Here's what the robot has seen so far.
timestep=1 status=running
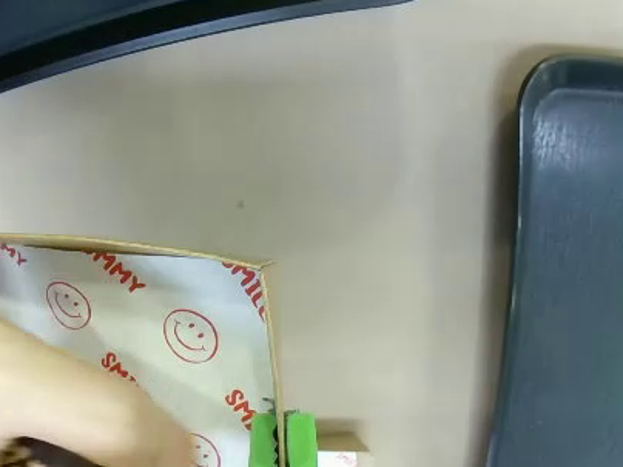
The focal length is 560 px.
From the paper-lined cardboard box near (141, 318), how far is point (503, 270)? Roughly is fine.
It comes to 24 centimeters.

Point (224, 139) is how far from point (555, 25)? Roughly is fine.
20 centimeters or so.

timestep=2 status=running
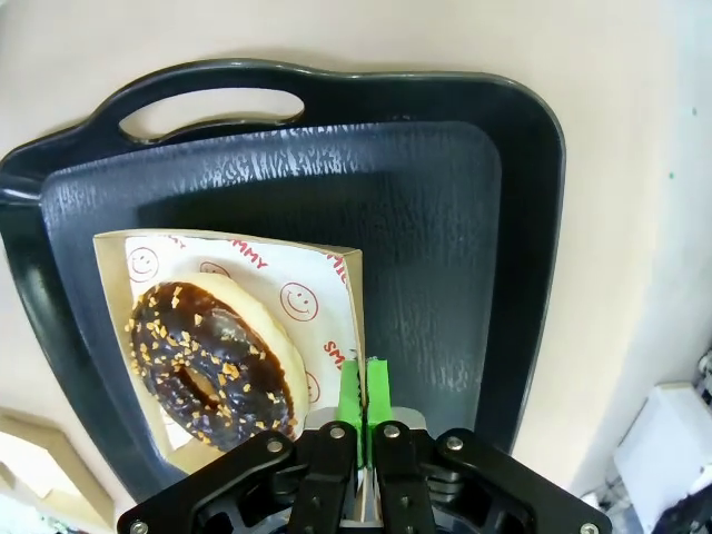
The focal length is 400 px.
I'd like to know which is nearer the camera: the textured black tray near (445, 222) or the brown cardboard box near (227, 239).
The brown cardboard box, I think.

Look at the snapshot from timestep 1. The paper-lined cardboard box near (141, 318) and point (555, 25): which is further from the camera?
Point (555, 25), I'd say.

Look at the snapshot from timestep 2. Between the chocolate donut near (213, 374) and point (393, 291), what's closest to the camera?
The chocolate donut near (213, 374) is the nearer one.

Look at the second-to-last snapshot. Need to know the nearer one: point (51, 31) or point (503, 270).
Point (51, 31) is nearer the lens.

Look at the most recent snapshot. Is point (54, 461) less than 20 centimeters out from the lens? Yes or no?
No

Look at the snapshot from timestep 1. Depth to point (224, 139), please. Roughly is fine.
About 30 centimeters.

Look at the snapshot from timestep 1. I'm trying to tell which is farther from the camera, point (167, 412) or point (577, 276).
I think point (577, 276).

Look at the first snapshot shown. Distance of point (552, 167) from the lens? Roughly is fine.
Looks like 30 centimeters.

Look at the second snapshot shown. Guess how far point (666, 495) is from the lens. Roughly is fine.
Maybe 110 centimeters.

